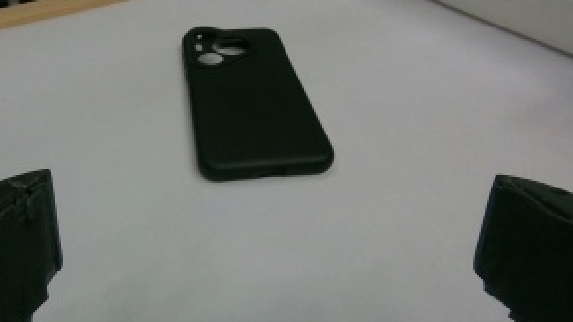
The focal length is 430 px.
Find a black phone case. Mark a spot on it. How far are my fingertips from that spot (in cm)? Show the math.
Where the fingertips would meet: at (263, 201), depth ~ 11.4 cm
Black phone case: at (252, 105), depth ~ 27.1 cm
Ahead = object depth - fingertip depth = 27.1 - 11.4 = 15.7 cm
Right of the fingertips ~ 0.6 cm
Down from the fingertips ~ -5.1 cm
Distance = sqrt(ahead**2 + right**2 + down**2) = sqrt(15.7**2 + 0.6**2 + (-5.1)**2) = 16.5 cm
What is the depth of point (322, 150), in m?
0.24
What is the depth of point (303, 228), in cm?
21.4
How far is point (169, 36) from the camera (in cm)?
35.8
